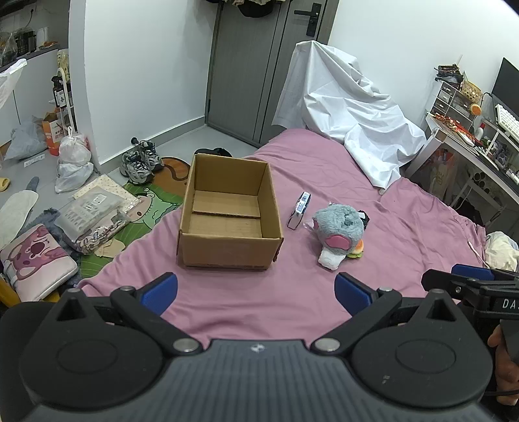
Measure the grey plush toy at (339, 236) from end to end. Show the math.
Real size ≈ 10.4 cm
Edges: (335, 203), (343, 260)
Size in pixels = √((343 - 335)² + (260 - 203)²) = 58 px
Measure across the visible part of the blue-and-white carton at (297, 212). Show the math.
Real size ≈ 8.4 cm
Edges: (291, 229), (307, 192)
Size in pixels = √((307 - 291)² + (229 - 192)²) = 40 px
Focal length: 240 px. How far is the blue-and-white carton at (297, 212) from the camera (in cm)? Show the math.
Distance from the camera = focal length × real size / size in pixels = 240 × 8.4 / 40 = 50.4 cm
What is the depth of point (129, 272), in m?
0.340
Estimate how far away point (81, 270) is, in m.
0.731
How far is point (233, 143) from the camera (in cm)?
157.4
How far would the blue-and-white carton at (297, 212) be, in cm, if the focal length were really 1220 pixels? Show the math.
Distance from the camera = focal length × real size / size in pixels = 1220 × 8.4 / 40 = 256.2 cm
